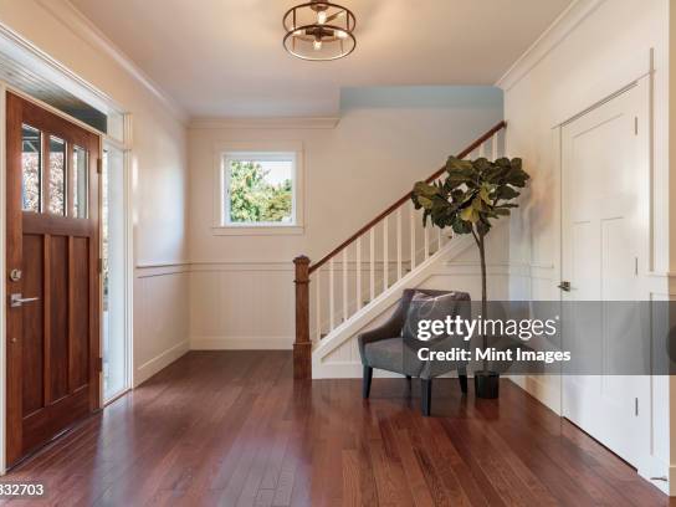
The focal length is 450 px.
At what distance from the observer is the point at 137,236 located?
395cm

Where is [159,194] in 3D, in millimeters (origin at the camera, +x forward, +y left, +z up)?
(4543, 1807, 597)

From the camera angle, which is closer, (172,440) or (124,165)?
(172,440)

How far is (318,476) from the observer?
240 cm

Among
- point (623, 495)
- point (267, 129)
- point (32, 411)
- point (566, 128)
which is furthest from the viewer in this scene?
point (267, 129)

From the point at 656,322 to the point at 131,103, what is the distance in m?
4.10

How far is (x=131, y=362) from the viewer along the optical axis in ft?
12.8

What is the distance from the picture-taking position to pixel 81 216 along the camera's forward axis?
3.21 m

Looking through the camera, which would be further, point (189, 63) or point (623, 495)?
point (189, 63)

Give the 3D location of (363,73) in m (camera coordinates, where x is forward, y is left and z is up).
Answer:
(4.08, -0.23, 1.62)

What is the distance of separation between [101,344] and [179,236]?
1914 millimetres

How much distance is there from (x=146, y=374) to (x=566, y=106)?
4185mm

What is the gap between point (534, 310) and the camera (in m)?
3.70

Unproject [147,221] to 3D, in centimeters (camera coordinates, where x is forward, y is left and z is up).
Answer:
(420, 179, 30)

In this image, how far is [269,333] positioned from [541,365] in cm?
312

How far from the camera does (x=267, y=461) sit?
8.47 feet

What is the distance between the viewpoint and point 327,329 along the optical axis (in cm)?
542

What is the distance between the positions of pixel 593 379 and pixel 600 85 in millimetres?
1853

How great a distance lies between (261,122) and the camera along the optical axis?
5449 mm

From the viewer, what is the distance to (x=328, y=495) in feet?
7.28

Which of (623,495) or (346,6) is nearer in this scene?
(623,495)

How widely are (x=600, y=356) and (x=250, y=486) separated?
223cm

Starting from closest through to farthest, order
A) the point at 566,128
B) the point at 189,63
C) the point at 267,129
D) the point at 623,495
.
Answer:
the point at 623,495 → the point at 566,128 → the point at 189,63 → the point at 267,129
